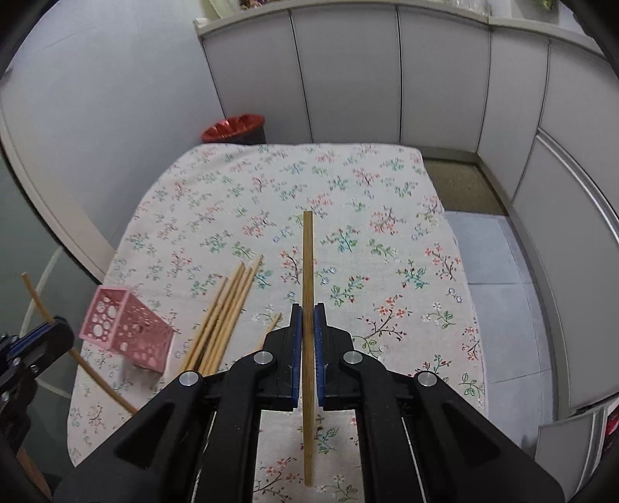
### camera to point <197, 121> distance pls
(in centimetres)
That's 76.6 cm.

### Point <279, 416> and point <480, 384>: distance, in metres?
Around 0.212 m.

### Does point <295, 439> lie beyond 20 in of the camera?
No

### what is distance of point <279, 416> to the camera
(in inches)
Approximately 7.7 in.

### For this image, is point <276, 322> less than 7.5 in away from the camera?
No

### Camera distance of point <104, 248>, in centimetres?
35.9 cm or so.

